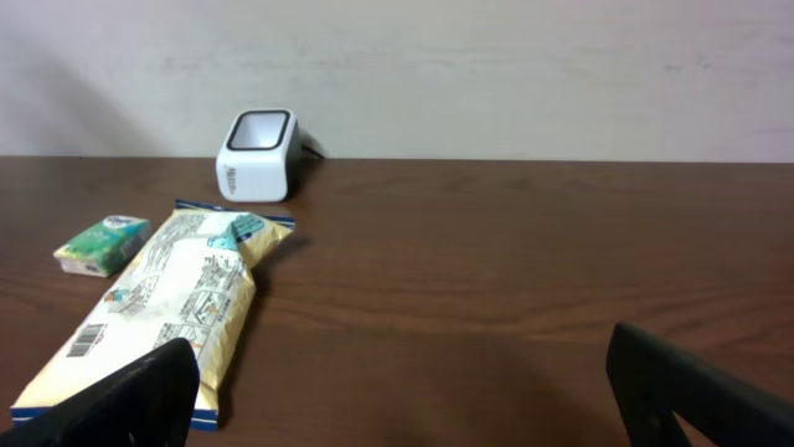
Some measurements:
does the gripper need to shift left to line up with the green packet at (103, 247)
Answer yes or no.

Yes

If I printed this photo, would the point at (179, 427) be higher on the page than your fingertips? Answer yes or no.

No.

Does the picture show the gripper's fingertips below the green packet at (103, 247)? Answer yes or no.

Yes.

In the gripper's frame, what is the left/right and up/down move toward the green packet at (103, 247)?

It's 28.1 cm left and 11.1 cm down.

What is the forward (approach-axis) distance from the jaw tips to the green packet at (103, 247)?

It's 26.5 cm.

